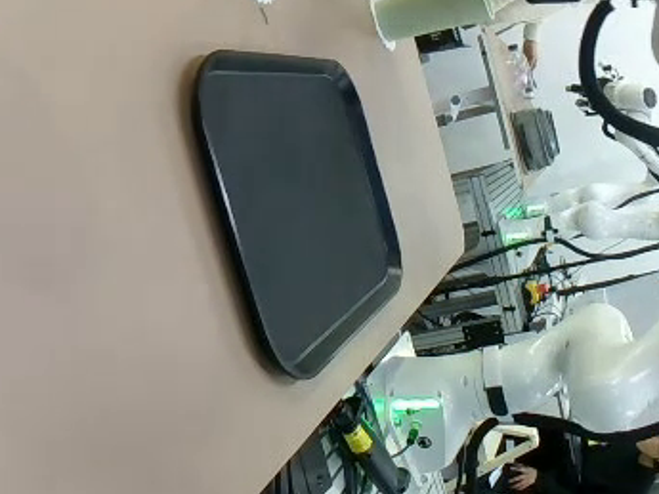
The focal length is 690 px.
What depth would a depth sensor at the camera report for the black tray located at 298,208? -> 612 mm
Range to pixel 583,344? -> 917 mm
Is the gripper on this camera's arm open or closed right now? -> Can't tell; the gripper isn't clearly visible
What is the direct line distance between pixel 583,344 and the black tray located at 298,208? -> 516 mm
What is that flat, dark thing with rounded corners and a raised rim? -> A black tray
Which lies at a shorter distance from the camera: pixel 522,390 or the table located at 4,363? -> the table located at 4,363
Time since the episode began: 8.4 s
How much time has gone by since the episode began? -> 8.4 s
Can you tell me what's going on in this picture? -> An empty black tray lies on a tan tabletop, with white robot arms, cables and other equipment in a busy workspace behind it.
